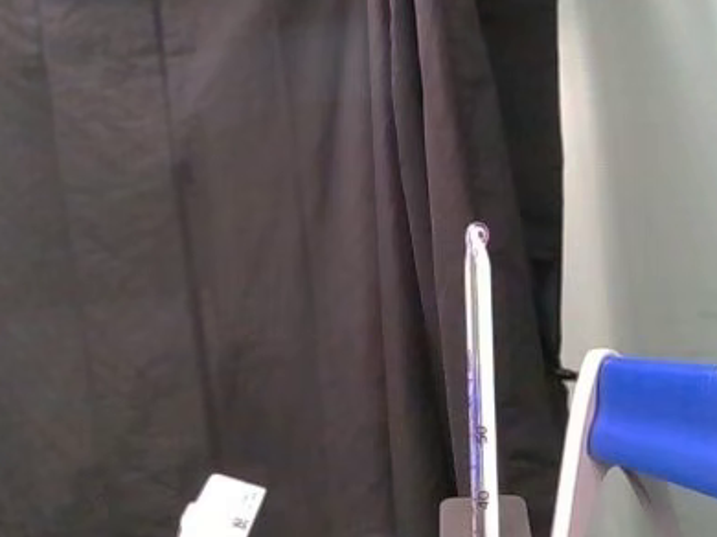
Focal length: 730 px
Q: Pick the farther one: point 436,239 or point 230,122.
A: point 230,122
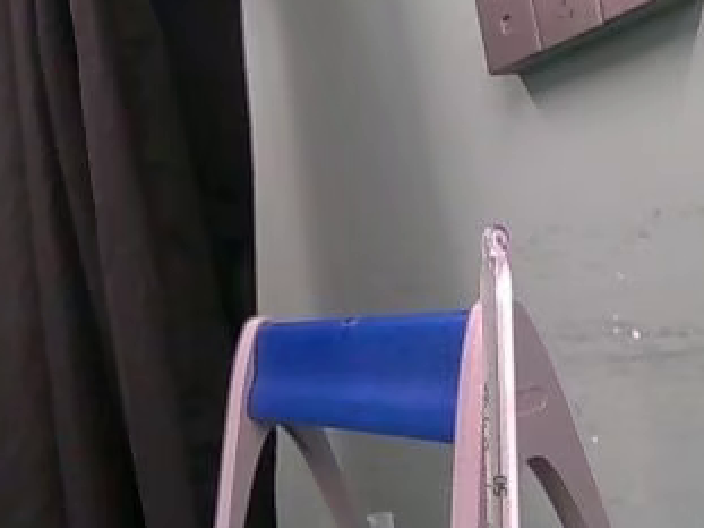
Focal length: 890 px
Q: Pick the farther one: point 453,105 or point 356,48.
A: point 356,48
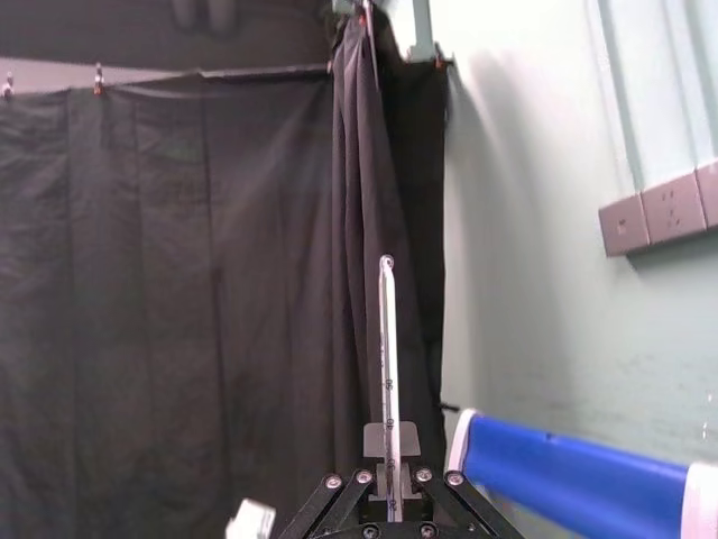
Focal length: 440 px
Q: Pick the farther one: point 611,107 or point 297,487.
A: point 297,487
